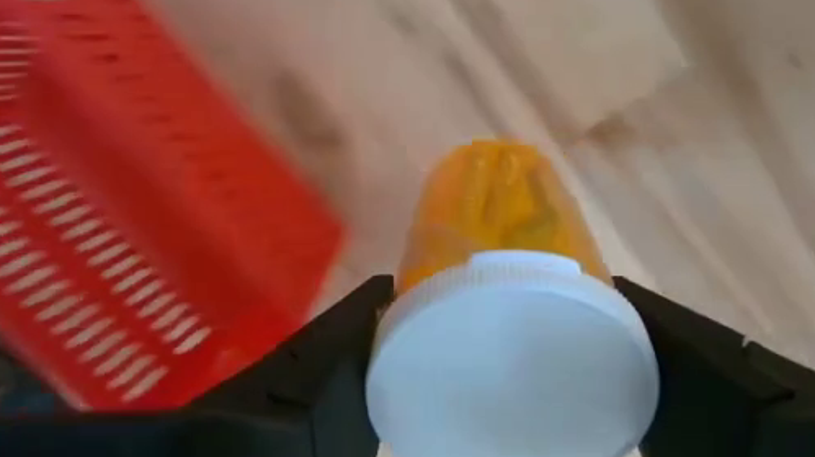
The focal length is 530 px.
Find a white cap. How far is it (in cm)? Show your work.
Position in the image: (513, 381)
Endpoints: (369, 372), (657, 372)
Size in pixels = 657 - 369 = 288 px
Actual size ≈ 4.0 cm
Depth = focal length * actual size / size in pixels = 530 * 4.0 / 288 = 7.4 cm
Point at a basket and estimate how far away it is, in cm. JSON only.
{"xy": [131, 237], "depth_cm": 22.1}
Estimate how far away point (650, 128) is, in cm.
15.2
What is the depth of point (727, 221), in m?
0.16
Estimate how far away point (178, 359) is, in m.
0.21
